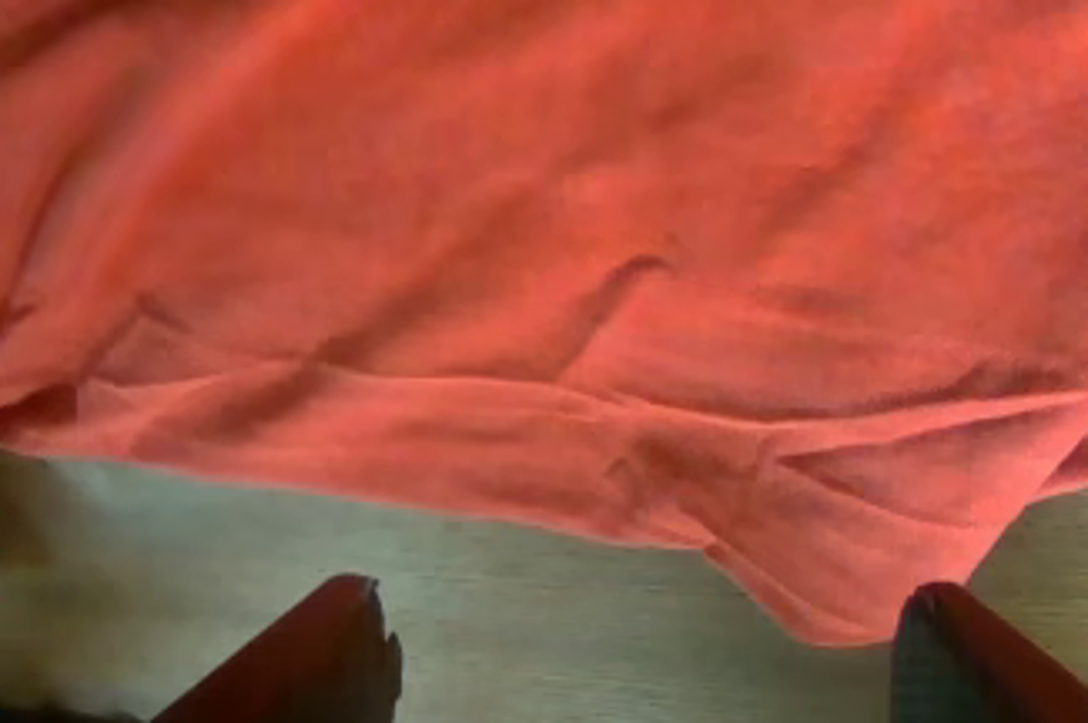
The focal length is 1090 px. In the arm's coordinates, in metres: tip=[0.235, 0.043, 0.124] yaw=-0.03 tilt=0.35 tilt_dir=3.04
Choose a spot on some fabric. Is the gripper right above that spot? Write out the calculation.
Fabric: at (758, 105)
Going straight down, the gripper lands at: (872, 175)
Gap right in the image ≈ -0.023 m
Gap up in the image ≈ 0.010 m
Image right, in the arm's axes = (cos(yaw), sin(yaw)) = (cos(-0.03), sin(-0.03)) = (1.000, -0.030)
Image up, in the arm's axes = (-sin(yaw), cos(yaw)) = (0.030, 1.000)
Move = gap right × image right + gap up × image up = -0.023 × (1.000, -0.030) + 0.010 × (0.030, 1.000) = (-0.023, 0.011) m
New position = tip + move = (0.235, 0.043) + (-0.023, 0.011) = (0.212, 0.054) m
Distance to move = √((-0.023)² + 0.011²) = 0.025 m
Lined up (within 0.02 m)? 0.025 ≥ 0.02, so no
